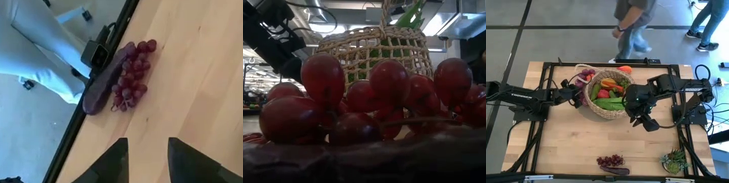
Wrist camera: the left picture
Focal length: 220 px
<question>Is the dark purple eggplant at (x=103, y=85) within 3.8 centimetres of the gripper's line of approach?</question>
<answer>No.</answer>
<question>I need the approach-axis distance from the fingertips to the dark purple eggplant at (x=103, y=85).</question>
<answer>12.9 inches.</answer>
